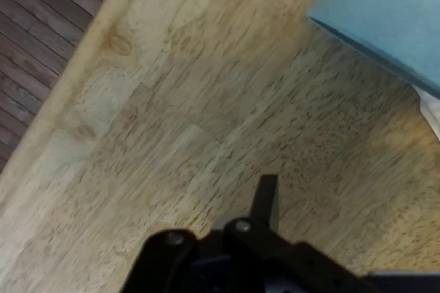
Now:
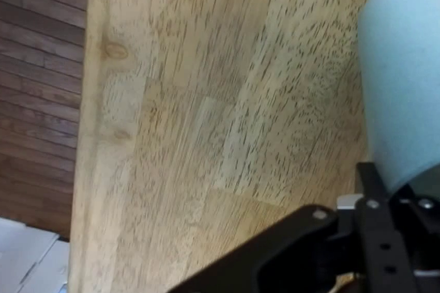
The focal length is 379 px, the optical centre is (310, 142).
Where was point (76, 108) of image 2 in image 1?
[44, 84]
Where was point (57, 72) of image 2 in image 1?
[39, 41]
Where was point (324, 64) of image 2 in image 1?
[327, 135]
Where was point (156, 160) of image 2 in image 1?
[111, 171]
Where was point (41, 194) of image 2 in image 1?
out of view
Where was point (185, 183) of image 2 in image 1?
[132, 206]
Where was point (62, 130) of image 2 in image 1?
[17, 100]
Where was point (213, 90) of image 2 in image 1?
[204, 120]
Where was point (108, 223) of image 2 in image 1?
[25, 220]
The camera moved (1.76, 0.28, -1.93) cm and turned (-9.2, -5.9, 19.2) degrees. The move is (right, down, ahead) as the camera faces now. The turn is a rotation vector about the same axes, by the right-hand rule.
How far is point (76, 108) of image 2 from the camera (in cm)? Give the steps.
Match in image 1: (44, 84)
Lens distortion: small
Corrected for the turn = (44, 84) rotated by (9.2, 5.9, -19.2) degrees = (80, 109)
Parallax in x = 80 − 76 = 4 px, too small to triangulate
Estimated depth ≈ 135.1 cm
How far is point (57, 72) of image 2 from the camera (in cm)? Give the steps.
Match in image 1: (39, 41)
Lens distortion: small
Corrected for the turn = (39, 41) rotated by (9.2, 5.9, -19.2) degrees = (59, 71)
Parallax in x = 59 − 57 = 2 px, too small to triangulate
Estimated depth ≈ 127.3 cm
